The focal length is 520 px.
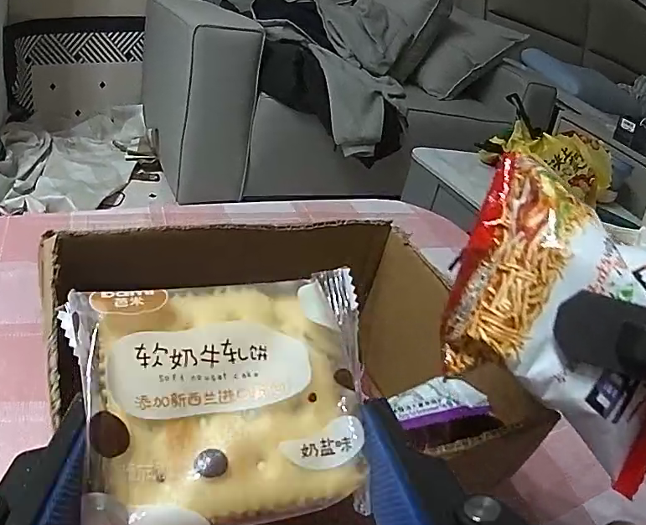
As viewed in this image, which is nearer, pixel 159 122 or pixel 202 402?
pixel 202 402

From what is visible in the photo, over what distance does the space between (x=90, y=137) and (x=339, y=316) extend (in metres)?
2.39

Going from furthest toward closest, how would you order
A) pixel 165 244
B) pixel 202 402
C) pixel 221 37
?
pixel 221 37, pixel 165 244, pixel 202 402

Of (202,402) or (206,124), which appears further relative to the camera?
(206,124)

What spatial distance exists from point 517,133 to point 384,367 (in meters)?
1.10

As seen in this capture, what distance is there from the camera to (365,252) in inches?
14.85

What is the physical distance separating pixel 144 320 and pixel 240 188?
190.5 cm

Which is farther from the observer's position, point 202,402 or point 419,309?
point 419,309

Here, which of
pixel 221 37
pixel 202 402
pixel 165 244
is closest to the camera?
pixel 202 402

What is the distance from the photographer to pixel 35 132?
2.02 metres

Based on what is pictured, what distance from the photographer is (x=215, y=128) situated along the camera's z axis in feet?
5.92

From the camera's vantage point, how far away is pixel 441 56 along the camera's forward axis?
80.50 inches

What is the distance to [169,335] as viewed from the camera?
0.12 metres

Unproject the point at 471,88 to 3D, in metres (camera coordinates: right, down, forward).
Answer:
(0.689, -0.772, 2.203)

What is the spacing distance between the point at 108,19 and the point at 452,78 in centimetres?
153.8

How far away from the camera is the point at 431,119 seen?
1.91 m

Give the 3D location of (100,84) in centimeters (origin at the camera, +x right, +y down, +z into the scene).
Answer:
(-101.9, -85.2, 219.1)

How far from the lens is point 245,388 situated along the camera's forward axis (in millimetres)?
115

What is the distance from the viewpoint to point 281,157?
1915mm

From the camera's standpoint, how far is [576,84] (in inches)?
100.29

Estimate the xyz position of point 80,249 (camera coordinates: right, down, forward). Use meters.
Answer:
(-0.144, -0.008, 0.289)

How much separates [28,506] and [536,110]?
239.5 centimetres

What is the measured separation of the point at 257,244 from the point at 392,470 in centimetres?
25.3
